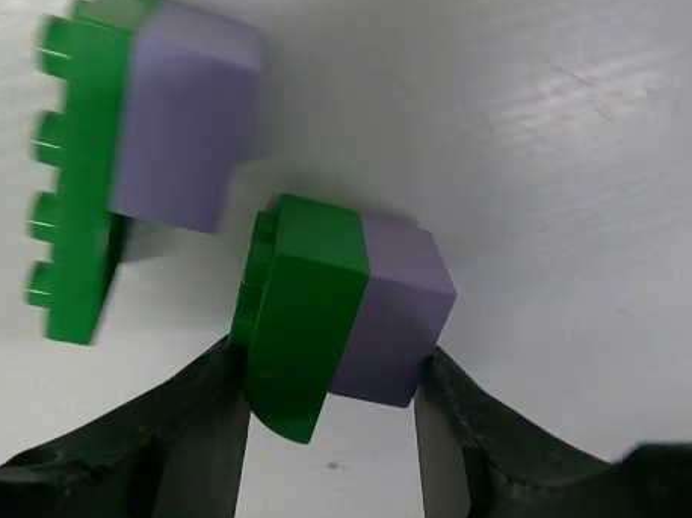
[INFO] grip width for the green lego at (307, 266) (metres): 0.025
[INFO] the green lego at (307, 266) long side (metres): 0.053
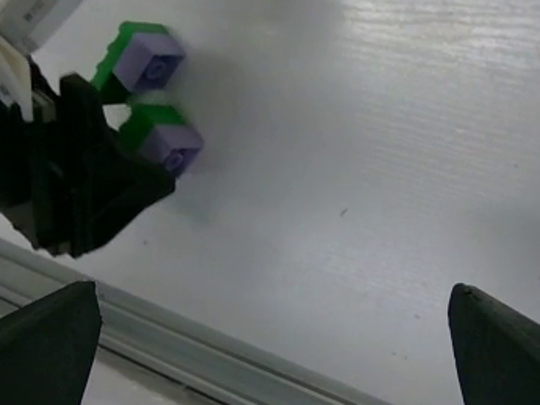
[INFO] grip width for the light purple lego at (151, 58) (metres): 0.036
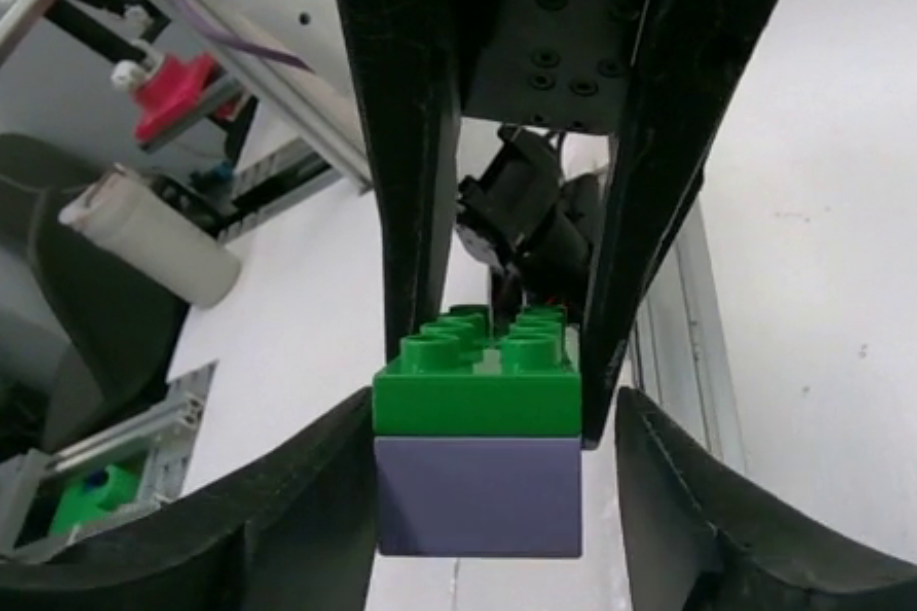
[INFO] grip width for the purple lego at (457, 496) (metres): 0.019
